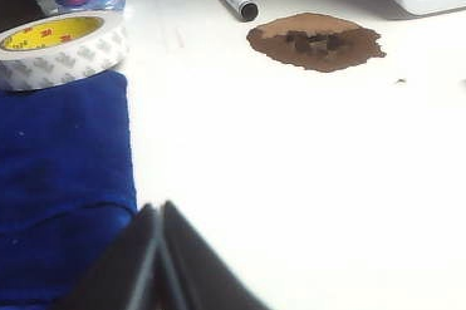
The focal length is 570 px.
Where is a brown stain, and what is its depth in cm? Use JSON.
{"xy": [312, 40], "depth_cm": 45.2}
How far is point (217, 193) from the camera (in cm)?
32.9
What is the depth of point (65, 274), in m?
0.287
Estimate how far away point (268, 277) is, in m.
0.279
